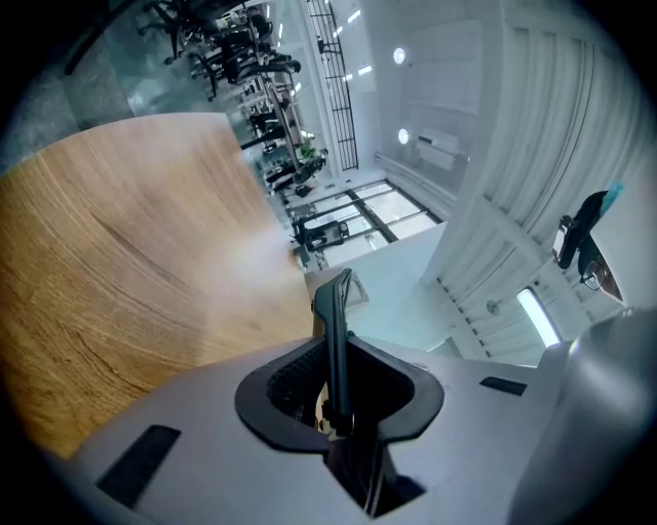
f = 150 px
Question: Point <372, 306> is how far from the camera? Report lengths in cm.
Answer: 286.4 cm.

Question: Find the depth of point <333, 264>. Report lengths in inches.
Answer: 154.7 in.

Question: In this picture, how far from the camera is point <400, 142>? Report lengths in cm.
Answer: 465.9 cm.

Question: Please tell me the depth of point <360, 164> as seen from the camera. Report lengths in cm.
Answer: 616.1 cm.

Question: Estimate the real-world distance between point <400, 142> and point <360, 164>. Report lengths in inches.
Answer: 78.0 in.

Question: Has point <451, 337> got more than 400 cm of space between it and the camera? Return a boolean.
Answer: False

